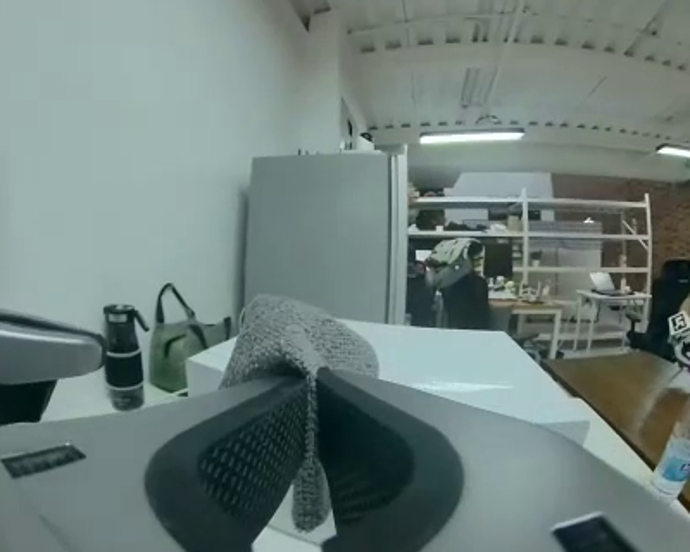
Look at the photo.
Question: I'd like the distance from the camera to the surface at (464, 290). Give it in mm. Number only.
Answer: 1629

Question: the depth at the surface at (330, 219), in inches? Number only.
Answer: 34.2

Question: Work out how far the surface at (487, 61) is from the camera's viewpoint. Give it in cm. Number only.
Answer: 163.5

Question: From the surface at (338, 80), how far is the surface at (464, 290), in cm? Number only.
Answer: 158.0

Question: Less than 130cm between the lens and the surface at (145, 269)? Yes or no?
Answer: yes

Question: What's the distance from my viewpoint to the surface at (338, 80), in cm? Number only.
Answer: 140.3

